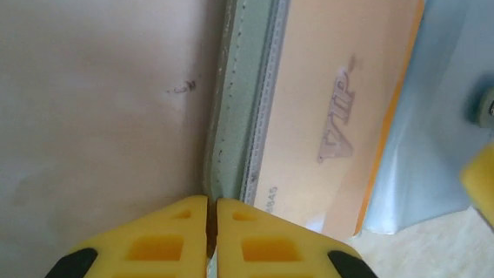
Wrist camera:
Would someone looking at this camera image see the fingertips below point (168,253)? No.
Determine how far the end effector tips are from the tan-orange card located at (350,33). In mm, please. The tan-orange card located at (350,33) is 62 millimeters away.
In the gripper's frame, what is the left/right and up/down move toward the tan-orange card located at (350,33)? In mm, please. The alignment correction needed for the tan-orange card located at (350,33) in the gripper frame is 38 millimeters right and 44 millimeters up.
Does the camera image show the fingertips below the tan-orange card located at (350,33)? Yes.
